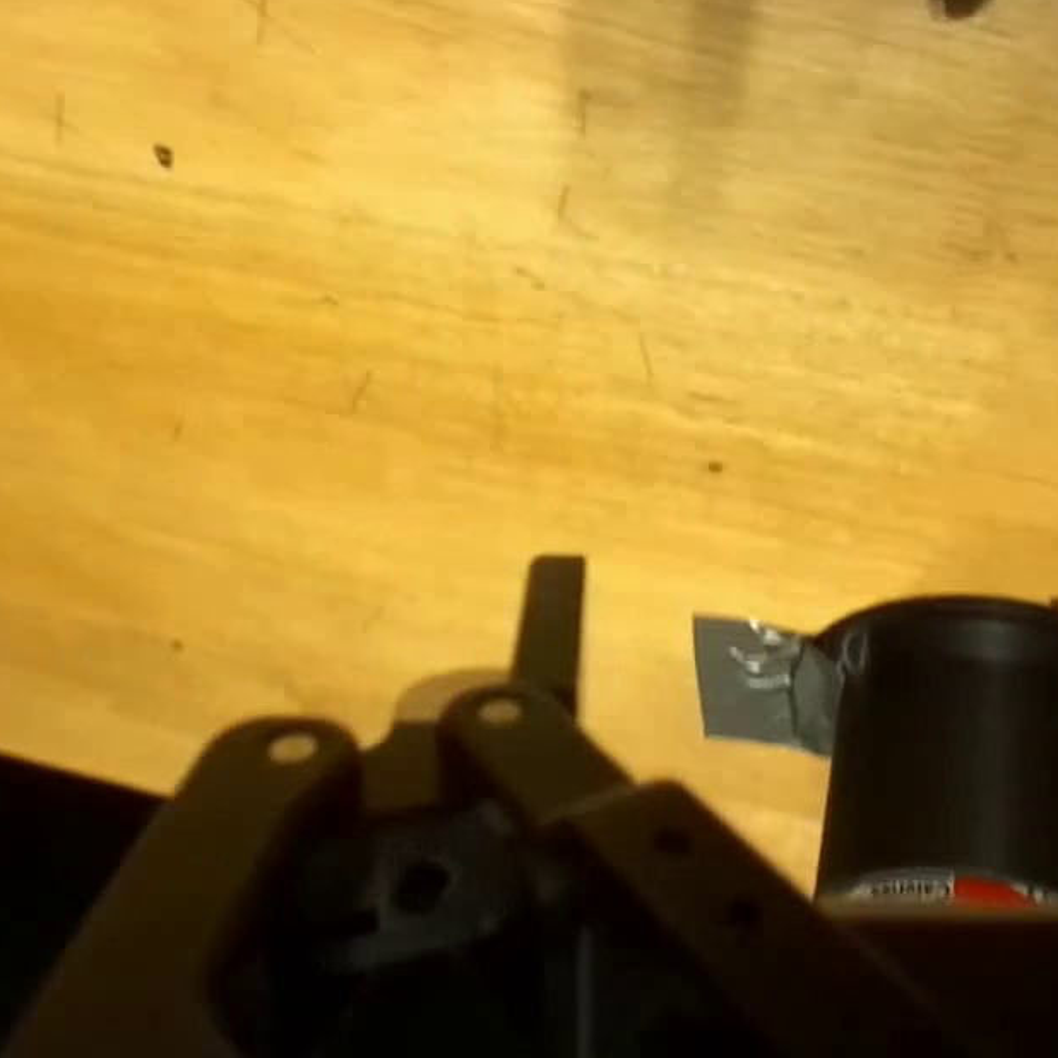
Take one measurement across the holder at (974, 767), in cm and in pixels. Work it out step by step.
Real span ≈ 7.2 cm
Edges: (972, 596), (976, 883)
Span in the image = sqrt((976 - 972)^2 + (883 - 596)^2) = 287 px
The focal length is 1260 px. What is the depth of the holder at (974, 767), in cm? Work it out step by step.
Distance = focal length * real span / span in the image = 1260 * 7.2 / 287 = 31.6 cm
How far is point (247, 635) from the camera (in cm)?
44.7
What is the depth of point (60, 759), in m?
0.61
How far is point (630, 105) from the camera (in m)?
0.23
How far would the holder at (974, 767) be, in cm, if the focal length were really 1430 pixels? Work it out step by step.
Distance = focal length * real span / span in the image = 1430 * 7.2 / 287 = 35.9 cm
